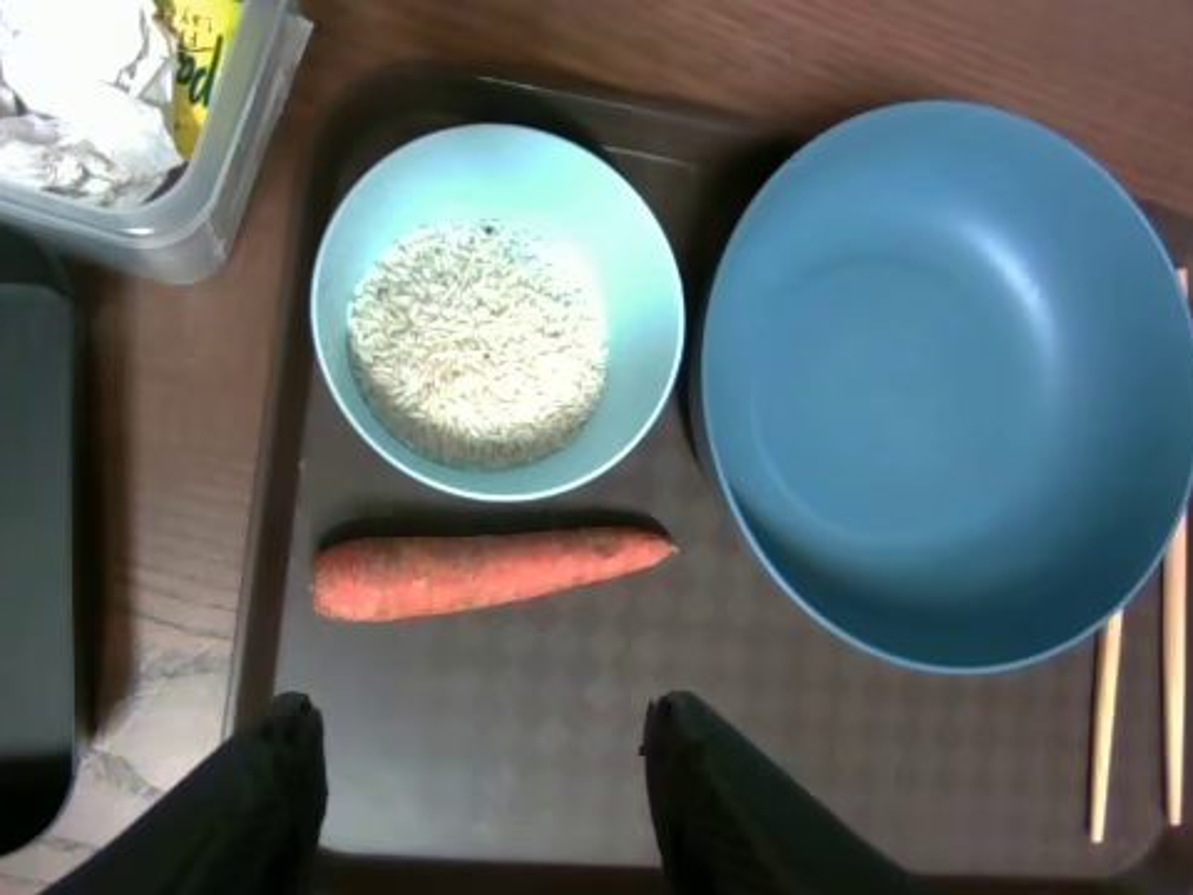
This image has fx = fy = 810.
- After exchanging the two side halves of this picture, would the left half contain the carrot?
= no
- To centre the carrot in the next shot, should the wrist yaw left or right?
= left
